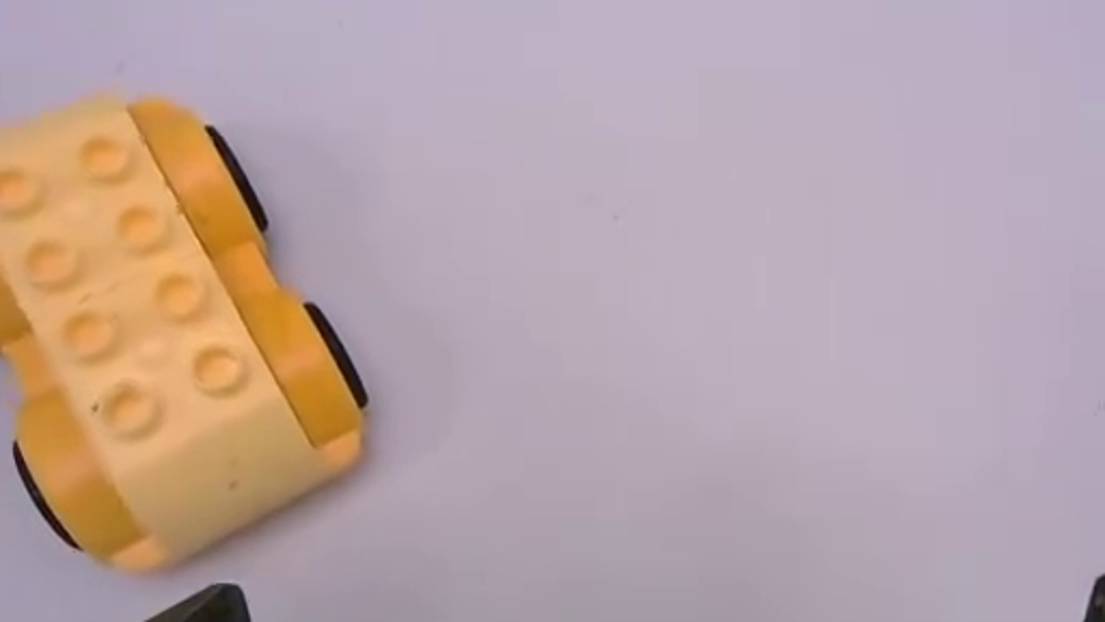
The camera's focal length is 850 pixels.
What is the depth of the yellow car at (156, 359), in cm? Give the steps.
Actual size ≈ 8.9 cm
Endpoints: (28, 120), (245, 526)
Apparent size = sqrt((245 - 28)^2 + (526 - 120)^2) = 460 px
Depth = focal length * actual size / apparent size = 850 * 8.9 / 460 = 16.4 cm
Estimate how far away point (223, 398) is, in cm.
15.6
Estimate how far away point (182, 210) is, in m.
0.17
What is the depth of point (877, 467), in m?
0.23
